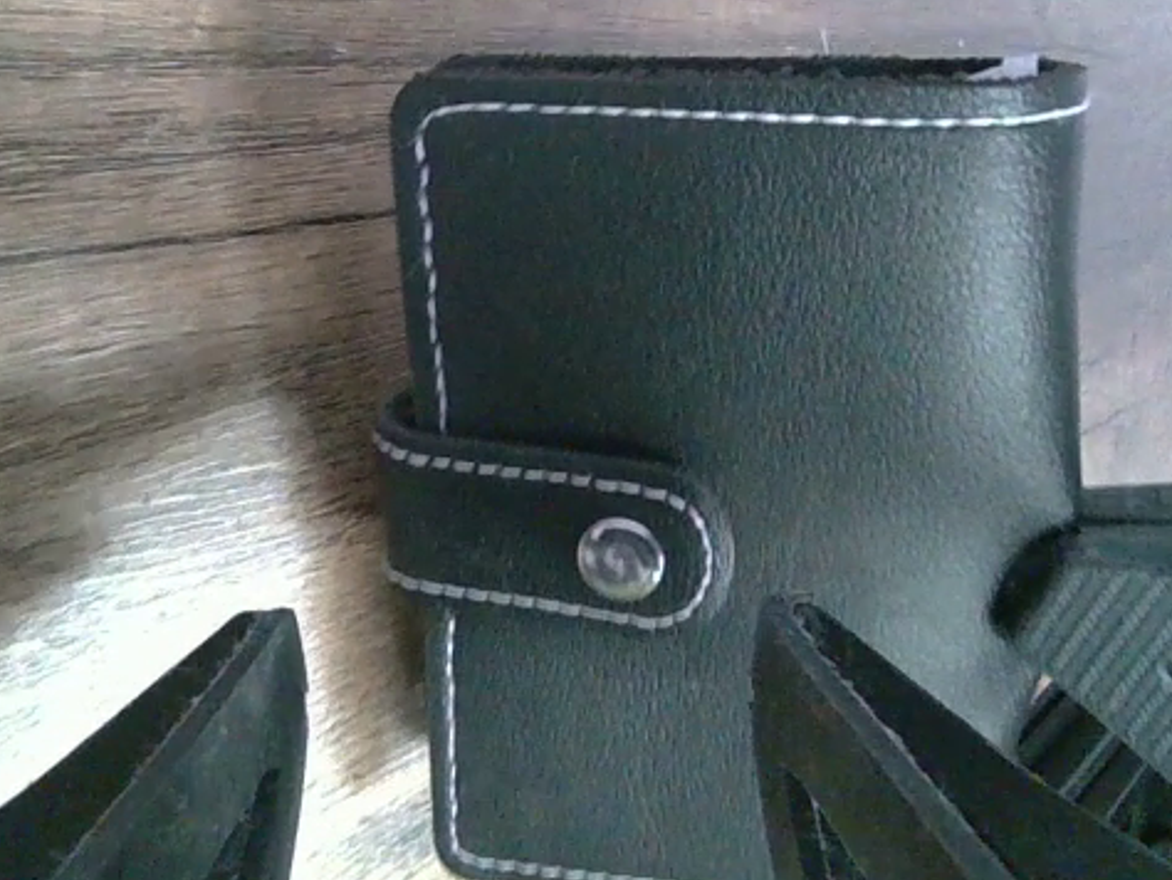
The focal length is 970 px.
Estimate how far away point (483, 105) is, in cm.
9.4
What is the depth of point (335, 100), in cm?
12.2
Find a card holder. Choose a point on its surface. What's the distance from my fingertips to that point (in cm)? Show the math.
Where the fingertips would meet: pixel (530, 665), depth ≈ 9.5 cm
Card holder: pixel (743, 310), depth ≈ 9.5 cm
Forward = object depth − fingertip depth = 9.5 − 9.5 = 0.0 cm
Right of the fingertips ≈ 2.1 cm
Down from the fingertips ≈ -3.5 cm
Straight-line distance = √(forward² + right² + down²) = √(0.0² + 2.1² + (-3.5)²) = 4.1 cm
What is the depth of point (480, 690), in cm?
11.5
